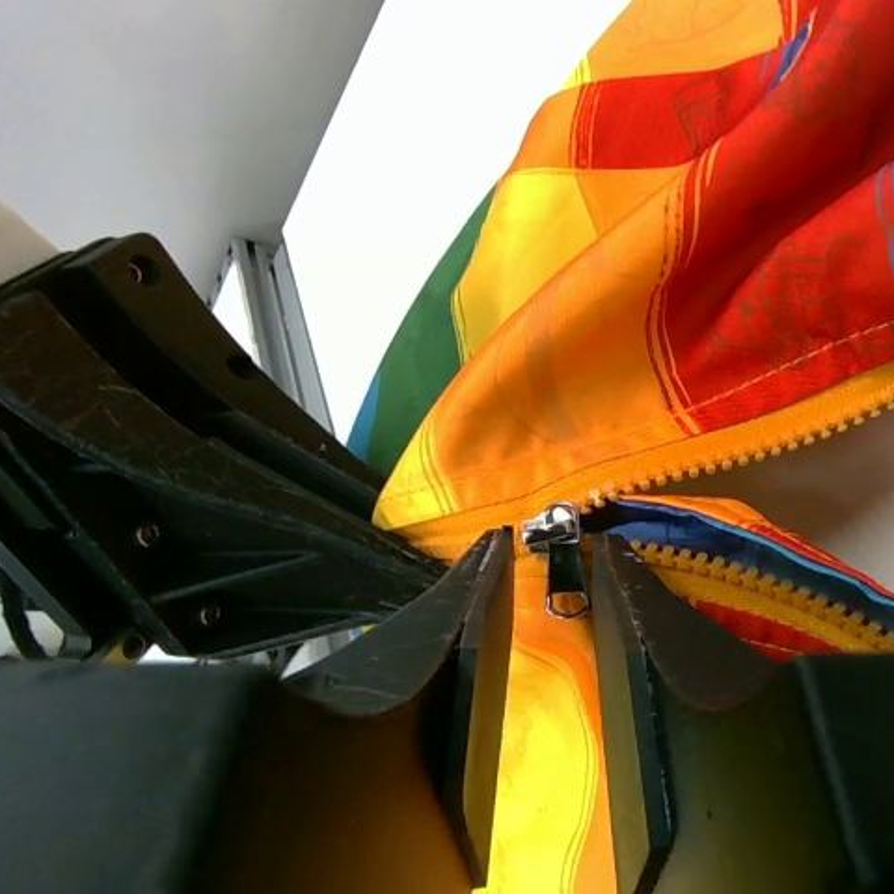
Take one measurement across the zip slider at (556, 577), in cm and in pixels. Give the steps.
True size ≈ 2.3 cm
Edges: (548, 506), (561, 617)
Apparent size = sqrt((561 - 548)^2 + (617 - 506)^2) = 112 px
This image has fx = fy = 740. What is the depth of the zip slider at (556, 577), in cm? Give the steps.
Depth = focal length * true size / apparent size = 740 * 2.3 / 112 = 15.2 cm
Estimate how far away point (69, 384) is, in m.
0.15
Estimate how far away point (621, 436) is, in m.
0.15
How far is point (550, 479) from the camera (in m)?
0.15
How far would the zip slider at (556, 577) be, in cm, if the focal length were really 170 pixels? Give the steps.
Depth = focal length * true size / apparent size = 170 * 2.3 / 112 = 3.5 cm
